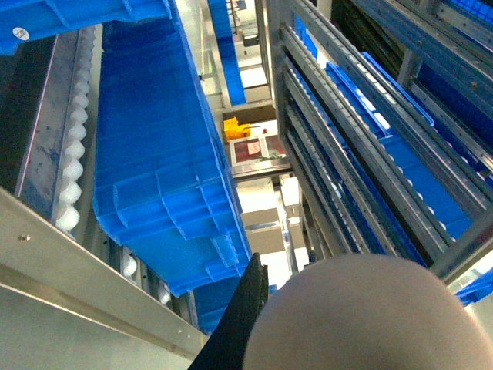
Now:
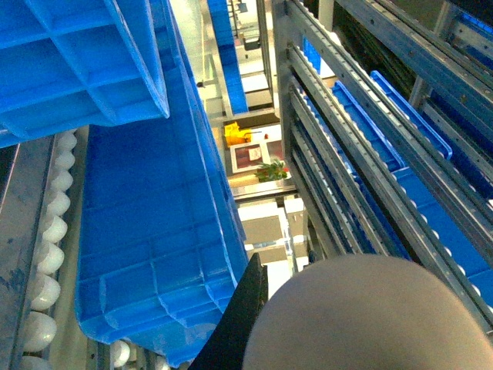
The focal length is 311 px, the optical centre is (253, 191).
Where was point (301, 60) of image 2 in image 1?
[293, 38]
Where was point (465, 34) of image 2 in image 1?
[446, 13]
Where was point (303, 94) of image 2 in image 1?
[296, 73]
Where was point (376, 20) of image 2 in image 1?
out of view
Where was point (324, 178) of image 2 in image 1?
[316, 151]
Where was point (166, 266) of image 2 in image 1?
[168, 175]
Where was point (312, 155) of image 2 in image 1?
[304, 131]
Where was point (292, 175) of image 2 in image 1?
[287, 154]
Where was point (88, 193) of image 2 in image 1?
[100, 127]
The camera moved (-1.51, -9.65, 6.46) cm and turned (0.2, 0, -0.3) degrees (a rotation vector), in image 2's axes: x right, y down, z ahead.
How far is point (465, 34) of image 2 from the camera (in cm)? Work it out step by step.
In image 1: (446, 13)
Lens distortion: small
With the camera's turn undone = (446, 13) rotated by (-0.2, 0, 0.3) degrees = (447, 15)
Disparity in y = 15 - 34 = -19 px
Pixels from centre = 15 - 191 = -176 px
Depth = (focal length * move down - pixels from centre * move ahead) / disparity = (311 * (-9.65) - (-176) * 6.46) / (-19) = (-3001.15 - (-1136.96)) / (-19) = -1864.19 / (-19) = 98.1 cm
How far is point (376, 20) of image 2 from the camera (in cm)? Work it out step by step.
In image 1: out of view, so can't triangulate
Depth ≈ 52.4 cm
